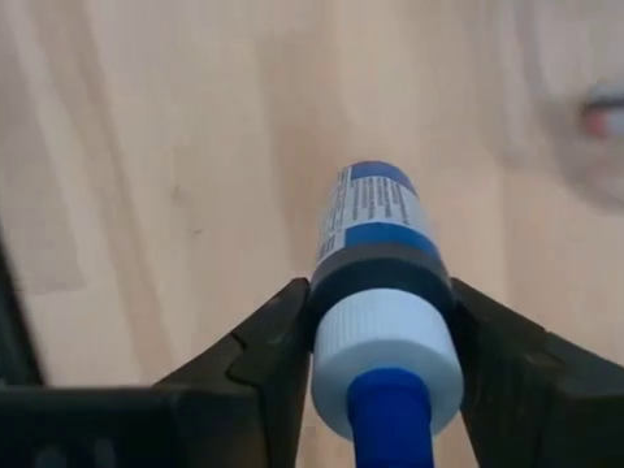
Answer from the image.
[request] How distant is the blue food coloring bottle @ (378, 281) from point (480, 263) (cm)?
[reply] roughly 21.8 cm
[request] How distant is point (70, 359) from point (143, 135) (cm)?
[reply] roughly 17.3 cm
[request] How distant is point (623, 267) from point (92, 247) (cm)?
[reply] roughly 36.1 cm
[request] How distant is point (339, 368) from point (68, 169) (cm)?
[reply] roughly 27.3 cm
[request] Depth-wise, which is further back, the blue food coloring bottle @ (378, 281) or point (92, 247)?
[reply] point (92, 247)
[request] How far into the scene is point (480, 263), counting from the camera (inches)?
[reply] roughly 10.9 in
